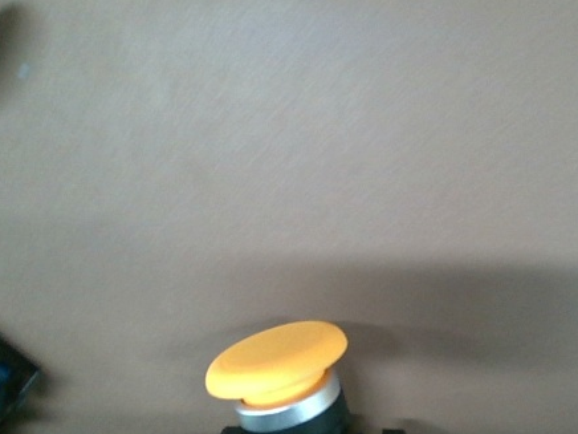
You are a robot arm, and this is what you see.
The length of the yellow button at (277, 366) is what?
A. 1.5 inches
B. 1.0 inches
A. 1.5 inches
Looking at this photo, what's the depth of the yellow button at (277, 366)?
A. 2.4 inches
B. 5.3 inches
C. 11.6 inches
B. 5.3 inches
